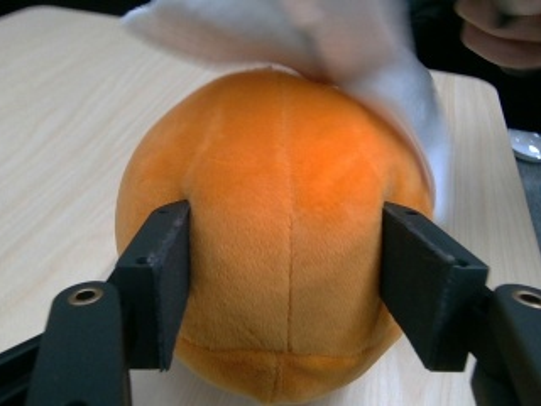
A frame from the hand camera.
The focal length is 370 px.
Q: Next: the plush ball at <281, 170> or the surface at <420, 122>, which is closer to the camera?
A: the plush ball at <281, 170>
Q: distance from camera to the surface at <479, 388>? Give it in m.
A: 0.07 metres
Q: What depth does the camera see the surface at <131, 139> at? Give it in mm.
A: 279 millimetres
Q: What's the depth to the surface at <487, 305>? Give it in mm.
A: 72 millimetres
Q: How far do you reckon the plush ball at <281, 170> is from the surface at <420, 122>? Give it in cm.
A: 5 centimetres
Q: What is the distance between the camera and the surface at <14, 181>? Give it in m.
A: 0.24 metres
